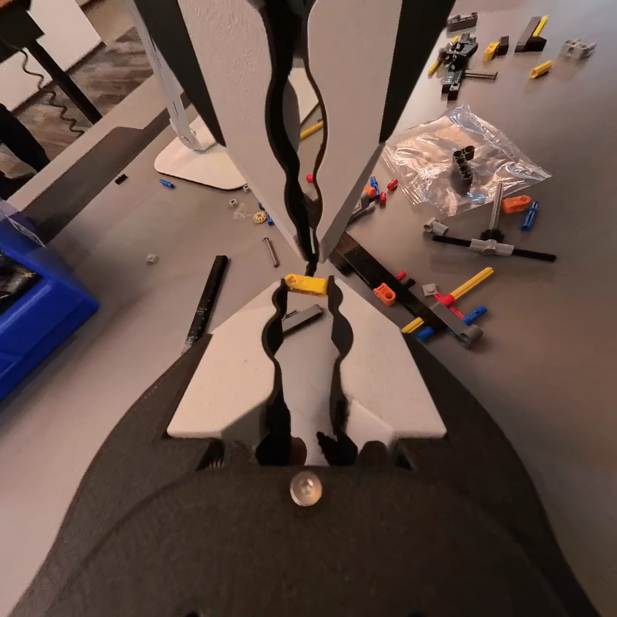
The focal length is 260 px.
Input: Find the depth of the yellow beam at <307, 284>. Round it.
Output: 13 cm.
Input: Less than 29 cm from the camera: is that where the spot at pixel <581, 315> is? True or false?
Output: True.
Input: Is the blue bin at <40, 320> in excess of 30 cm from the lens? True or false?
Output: False.
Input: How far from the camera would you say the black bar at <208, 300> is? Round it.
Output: 21 cm.
